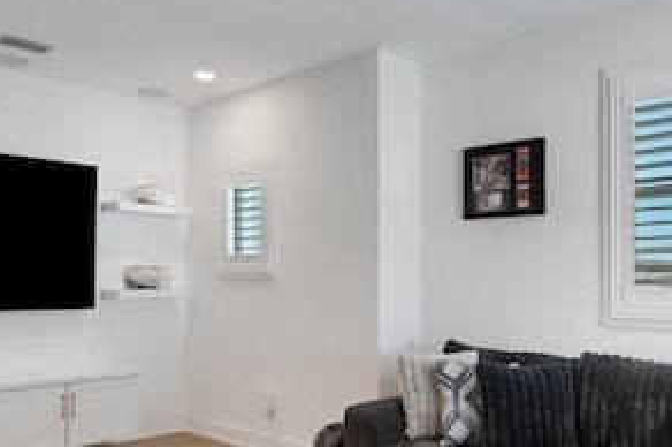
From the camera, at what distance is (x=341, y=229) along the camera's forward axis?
4.25m

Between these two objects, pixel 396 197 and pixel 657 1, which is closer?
pixel 657 1

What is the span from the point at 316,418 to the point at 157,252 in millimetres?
1931

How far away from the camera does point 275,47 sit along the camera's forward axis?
13.5ft

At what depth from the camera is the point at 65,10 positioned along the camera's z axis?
3.57 m

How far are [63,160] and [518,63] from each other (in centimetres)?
314

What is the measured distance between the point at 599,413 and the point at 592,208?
110cm

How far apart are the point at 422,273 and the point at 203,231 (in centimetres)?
192

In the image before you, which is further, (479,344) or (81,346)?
(81,346)

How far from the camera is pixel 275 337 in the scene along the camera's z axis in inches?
182

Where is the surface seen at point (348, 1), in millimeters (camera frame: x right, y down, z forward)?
(60, -1113, 3483)

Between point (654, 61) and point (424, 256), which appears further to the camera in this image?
point (424, 256)

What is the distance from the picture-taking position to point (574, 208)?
143 inches

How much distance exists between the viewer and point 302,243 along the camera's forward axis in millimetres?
4491

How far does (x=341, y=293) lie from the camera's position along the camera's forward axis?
166 inches

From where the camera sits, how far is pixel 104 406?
443 centimetres

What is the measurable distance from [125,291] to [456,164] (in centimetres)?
253

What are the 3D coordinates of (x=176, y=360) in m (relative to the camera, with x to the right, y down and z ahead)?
(-1.30, 1.12, 5.33)

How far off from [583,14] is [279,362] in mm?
2829

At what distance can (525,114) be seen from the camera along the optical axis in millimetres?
3901

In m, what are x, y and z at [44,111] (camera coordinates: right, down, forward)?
(-2.05, -0.77, 4.72)
